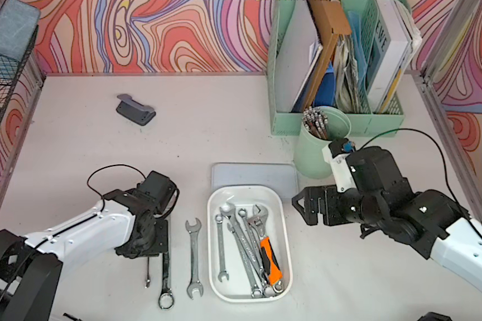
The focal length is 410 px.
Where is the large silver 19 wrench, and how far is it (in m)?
(229, 211), 0.935 m
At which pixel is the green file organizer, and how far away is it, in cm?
(355, 53), 95.3 cm
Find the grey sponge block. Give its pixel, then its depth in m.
(16, 23), 0.823 m
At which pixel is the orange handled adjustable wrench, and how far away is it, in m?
(275, 282), 0.820 m
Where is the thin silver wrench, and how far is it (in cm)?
(218, 217), 93.0 cm
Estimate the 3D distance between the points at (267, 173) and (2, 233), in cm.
63.0
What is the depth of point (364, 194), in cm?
62.3
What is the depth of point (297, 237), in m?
0.92
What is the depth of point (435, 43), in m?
1.19
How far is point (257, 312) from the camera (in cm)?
81.9
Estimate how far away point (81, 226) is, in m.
0.55
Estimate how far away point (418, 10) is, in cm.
109.8
